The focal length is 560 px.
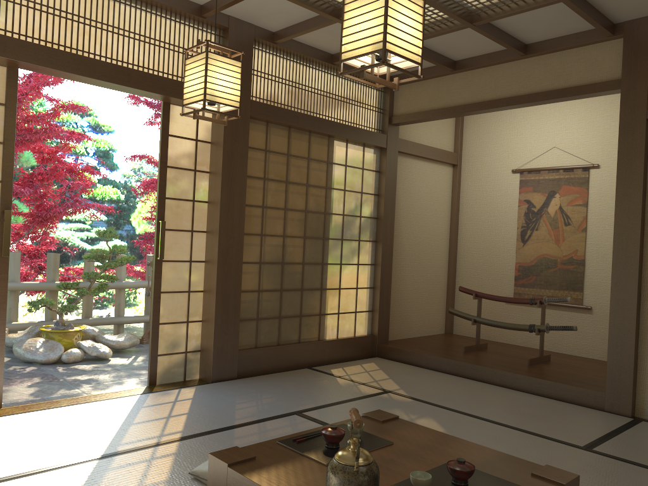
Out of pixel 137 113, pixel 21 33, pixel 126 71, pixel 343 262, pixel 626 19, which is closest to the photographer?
pixel 21 33

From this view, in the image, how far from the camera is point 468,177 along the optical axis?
689 cm

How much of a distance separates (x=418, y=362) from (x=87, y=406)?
10.3ft

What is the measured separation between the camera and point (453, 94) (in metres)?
5.48

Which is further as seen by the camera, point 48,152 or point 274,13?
point 48,152

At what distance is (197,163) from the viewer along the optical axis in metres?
4.64

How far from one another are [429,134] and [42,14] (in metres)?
4.27

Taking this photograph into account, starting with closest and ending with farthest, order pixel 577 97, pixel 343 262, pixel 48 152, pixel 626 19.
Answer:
pixel 626 19 → pixel 577 97 → pixel 343 262 → pixel 48 152

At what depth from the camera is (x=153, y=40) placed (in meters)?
4.22

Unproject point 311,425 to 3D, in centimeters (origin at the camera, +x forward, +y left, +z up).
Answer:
(361, 8, -117)

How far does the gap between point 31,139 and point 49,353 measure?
265 cm

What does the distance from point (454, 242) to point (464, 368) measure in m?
2.09

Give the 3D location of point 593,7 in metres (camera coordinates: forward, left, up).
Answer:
(4.07, -1.96, 1.71)

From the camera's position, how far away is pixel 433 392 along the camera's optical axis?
15.1 feet

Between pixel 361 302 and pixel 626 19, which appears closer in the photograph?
pixel 626 19

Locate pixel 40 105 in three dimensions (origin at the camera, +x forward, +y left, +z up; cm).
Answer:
(954, 482, 233)

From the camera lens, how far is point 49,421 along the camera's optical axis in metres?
3.44

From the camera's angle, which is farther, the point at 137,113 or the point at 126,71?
the point at 137,113

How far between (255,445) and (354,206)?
12.3 feet

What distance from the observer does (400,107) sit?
5.96 meters

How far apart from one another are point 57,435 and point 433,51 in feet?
14.1

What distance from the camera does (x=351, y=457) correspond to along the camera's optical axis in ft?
5.80

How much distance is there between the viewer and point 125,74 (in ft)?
13.1
